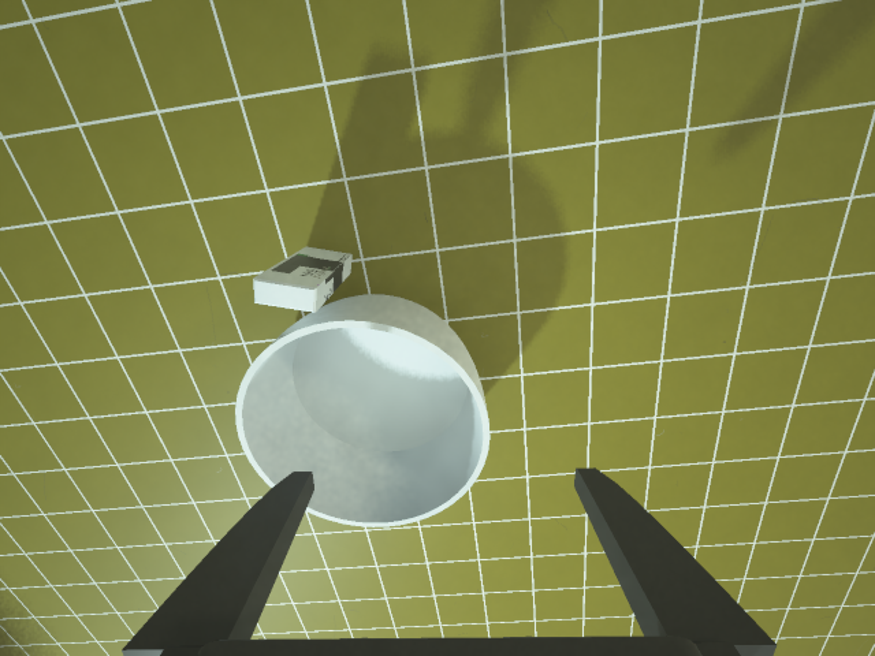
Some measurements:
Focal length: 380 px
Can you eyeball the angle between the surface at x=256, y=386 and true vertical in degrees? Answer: 1°
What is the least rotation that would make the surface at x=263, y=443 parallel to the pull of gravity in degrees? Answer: 1°
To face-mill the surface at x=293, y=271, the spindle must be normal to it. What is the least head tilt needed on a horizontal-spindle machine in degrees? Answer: 0°
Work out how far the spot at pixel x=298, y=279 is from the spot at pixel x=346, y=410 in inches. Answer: 4 inches
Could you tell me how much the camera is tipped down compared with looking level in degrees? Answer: 66°
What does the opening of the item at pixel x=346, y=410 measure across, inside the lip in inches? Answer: 5 inches
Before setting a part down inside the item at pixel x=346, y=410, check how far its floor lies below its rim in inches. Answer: 2 inches
